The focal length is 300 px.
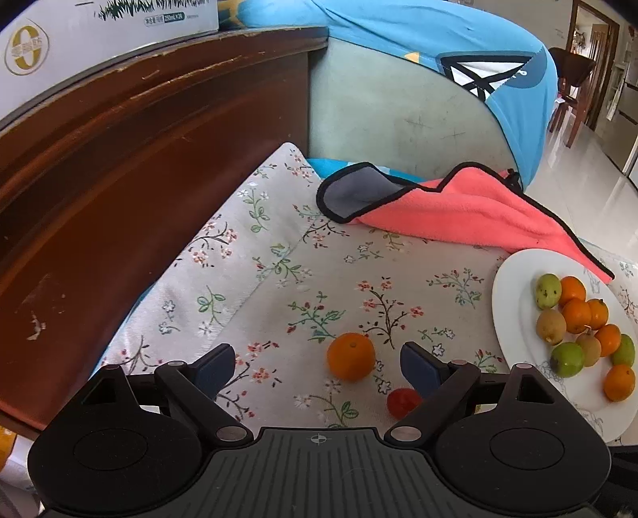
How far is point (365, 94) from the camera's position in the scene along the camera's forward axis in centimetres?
31.8

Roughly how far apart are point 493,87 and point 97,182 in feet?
1.22

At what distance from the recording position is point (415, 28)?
231mm

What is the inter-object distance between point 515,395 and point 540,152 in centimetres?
35.5

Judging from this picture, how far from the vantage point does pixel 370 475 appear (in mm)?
47

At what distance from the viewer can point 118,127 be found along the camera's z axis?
0.12 metres

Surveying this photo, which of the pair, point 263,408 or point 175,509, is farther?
point 263,408

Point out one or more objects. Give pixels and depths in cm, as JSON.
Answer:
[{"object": "wooden cabinet", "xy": [120, 167], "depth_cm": 13.6}, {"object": "orange", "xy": [351, 357], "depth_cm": 16.7}, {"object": "sofa", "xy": [391, 112], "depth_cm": 32.2}]

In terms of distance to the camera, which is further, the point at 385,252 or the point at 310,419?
the point at 385,252

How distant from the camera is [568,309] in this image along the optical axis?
186 mm

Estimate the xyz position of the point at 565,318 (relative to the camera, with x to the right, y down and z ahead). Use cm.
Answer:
(20.9, 3.6, 18.8)

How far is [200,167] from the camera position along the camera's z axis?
20.4 centimetres

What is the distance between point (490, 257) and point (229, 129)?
0.27m

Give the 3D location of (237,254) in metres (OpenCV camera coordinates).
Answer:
(-0.064, -0.016, 0.226)

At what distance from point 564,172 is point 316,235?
5.818 ft

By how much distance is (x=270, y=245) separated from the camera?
0.24 meters

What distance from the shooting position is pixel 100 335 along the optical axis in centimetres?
15.4

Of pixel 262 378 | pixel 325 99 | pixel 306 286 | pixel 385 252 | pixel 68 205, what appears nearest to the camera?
pixel 68 205
